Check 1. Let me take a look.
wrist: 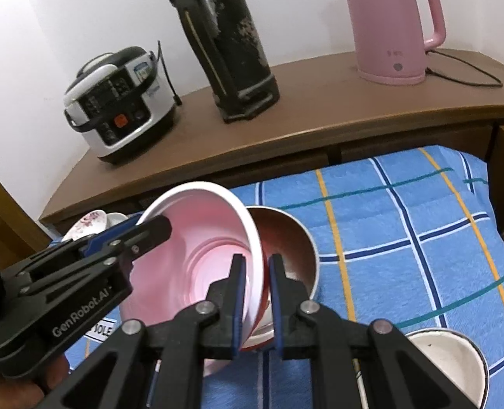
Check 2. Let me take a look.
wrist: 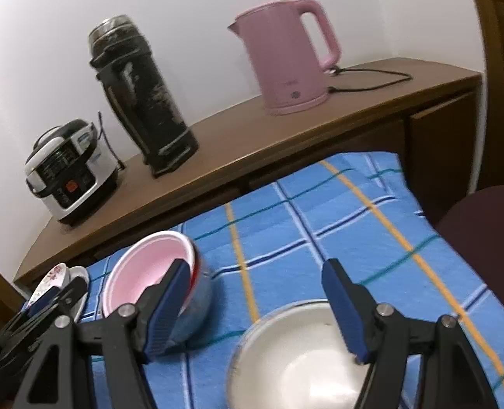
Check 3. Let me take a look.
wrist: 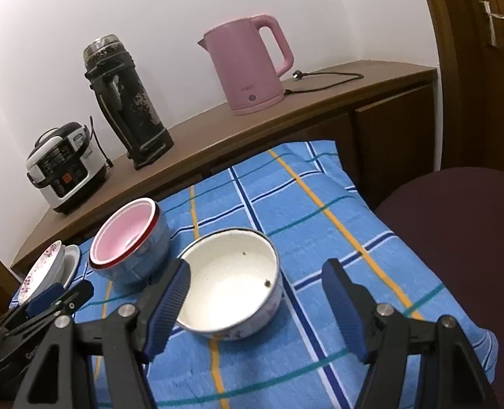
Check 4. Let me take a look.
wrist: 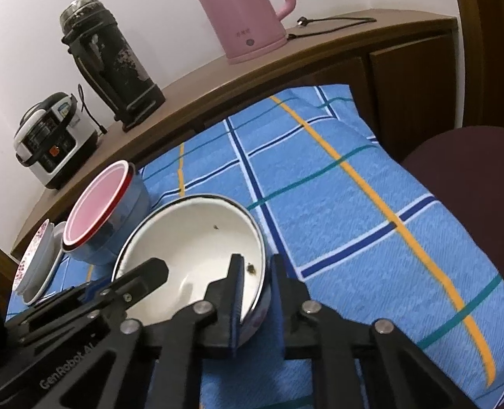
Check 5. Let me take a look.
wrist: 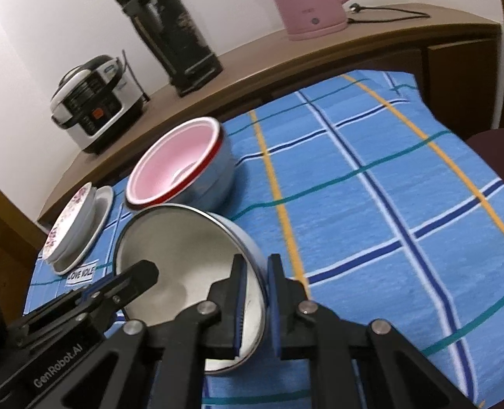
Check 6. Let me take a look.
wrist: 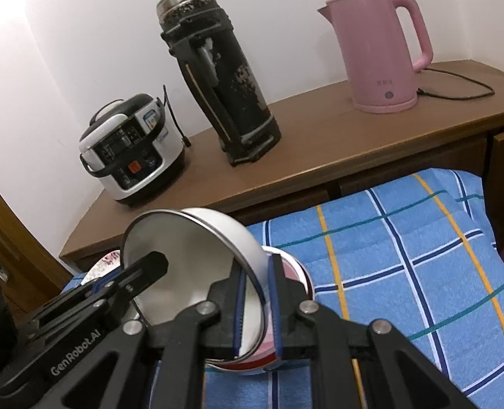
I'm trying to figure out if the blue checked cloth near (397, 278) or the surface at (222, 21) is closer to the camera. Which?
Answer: The blue checked cloth near (397, 278)
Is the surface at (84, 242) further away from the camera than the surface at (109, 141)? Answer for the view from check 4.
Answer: Nope
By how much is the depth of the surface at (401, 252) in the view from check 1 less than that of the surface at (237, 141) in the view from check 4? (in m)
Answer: 0.094 m
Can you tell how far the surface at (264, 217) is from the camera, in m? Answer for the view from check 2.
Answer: 0.304 m
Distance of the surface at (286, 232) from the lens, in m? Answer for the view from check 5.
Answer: 0.187 m
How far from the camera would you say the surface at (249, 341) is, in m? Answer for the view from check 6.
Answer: 0.121 m
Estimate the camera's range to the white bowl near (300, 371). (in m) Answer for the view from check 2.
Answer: 0.145 m
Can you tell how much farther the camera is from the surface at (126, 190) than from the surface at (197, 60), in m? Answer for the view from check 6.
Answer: 0.143 m
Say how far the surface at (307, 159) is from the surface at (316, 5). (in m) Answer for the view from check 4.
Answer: 0.734 m
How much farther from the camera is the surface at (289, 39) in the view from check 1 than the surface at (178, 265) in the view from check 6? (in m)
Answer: 0.357 m
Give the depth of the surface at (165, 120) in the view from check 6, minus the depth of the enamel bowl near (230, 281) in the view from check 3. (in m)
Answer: 0.218 m
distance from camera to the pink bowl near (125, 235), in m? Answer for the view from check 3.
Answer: 0.321 m
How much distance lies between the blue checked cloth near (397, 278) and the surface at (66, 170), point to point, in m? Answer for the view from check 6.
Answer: 0.875 m
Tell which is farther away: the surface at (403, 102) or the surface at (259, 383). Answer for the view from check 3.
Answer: The surface at (403, 102)
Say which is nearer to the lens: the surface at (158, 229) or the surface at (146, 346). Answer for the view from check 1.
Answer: The surface at (146, 346)
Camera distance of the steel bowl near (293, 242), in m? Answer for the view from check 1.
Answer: 0.188 m
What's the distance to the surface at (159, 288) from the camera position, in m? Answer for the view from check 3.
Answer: 0.088 m
